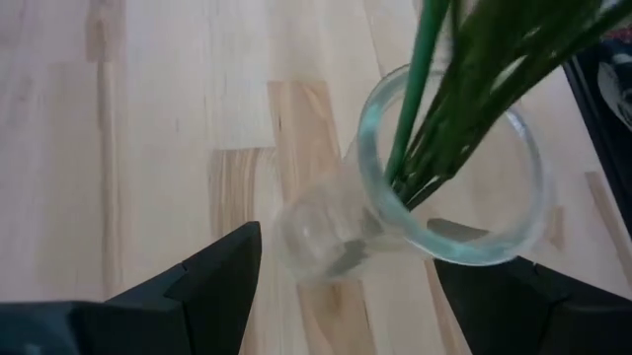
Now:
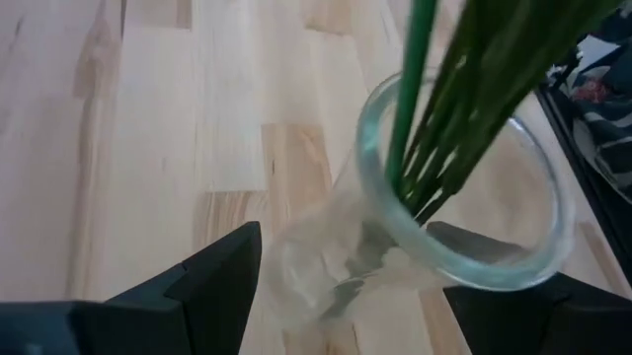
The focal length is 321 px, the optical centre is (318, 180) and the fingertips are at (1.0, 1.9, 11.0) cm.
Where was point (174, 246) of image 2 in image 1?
[192, 202]
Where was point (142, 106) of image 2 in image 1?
[152, 68]
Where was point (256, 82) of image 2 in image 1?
[260, 39]
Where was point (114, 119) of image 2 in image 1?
[126, 83]
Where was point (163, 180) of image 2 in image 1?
[177, 141]
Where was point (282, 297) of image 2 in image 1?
[295, 251]
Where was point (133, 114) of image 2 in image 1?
[144, 77]
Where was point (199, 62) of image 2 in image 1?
[204, 19]
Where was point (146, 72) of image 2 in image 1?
[152, 32]
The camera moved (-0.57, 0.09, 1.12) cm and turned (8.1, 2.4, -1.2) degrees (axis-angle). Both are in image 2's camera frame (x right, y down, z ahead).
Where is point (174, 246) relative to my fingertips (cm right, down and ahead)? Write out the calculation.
Same point in image 1: (192, 202)
Lens distortion: small
With the camera's turn undone = (192, 202) rotated by (-8.1, -2.4, 1.2) degrees = (173, 246)
Shift in x = 173 - 174 = -1 px, too small to triangulate
Depth: about 18.5 cm
Right of the camera = (x - centre x) * depth / focal length = (174 - 318) * 18.5 / 321 = -8.3 cm
Down from the camera = (y - centre y) * depth / focal length = (246 - 180) * 18.5 / 321 = 3.8 cm
Offset = (right, down, depth) - fingertips = (-8.3, 3.8, 18.5) - (1.0, 1.9, 11.0) = (-9.3, 1.9, 7.5) cm
Between the fingers? no
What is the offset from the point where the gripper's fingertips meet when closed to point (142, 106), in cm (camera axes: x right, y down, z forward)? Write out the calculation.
Same point in image 1: (152, 68)
Lens distortion: small
With the camera's turn undone = (152, 68) rotated by (-8.1, -2.4, 1.2) degrees = (143, 111)
Shift in y = 111 - 106 = 5 px, too small to triangulate
Depth: about 22.1 cm
Right of the camera: about -12.3 cm
Down from the camera: about -5.2 cm
Offset = (right, down, depth) - fingertips = (-12.3, -5.2, 22.1) - (1.0, 1.9, 11.0) = (-13.3, -7.1, 11.1) cm
Between the fingers? no
